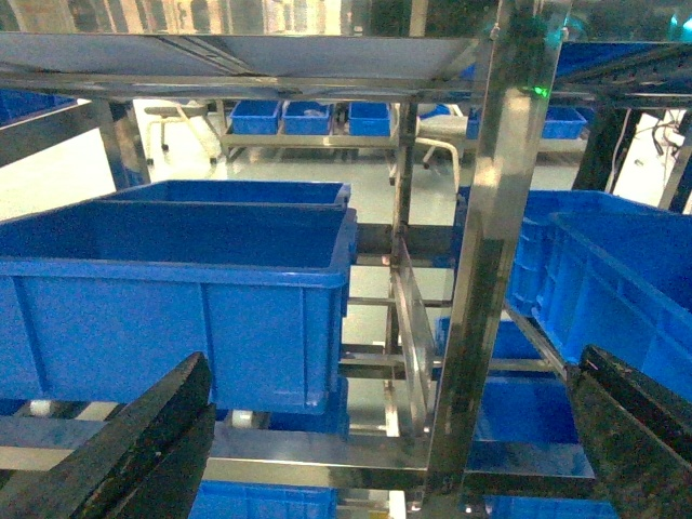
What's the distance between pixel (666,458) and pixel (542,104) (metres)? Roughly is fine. About 0.24 metres apart.
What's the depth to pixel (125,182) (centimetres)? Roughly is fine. 109 centimetres from the camera.
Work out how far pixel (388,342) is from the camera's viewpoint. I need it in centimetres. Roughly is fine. It's 132 centimetres away.
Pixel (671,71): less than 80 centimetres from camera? yes
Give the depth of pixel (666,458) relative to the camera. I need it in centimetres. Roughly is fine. Maybe 7 centimetres.
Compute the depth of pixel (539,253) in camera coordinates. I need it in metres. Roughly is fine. 0.67 metres.
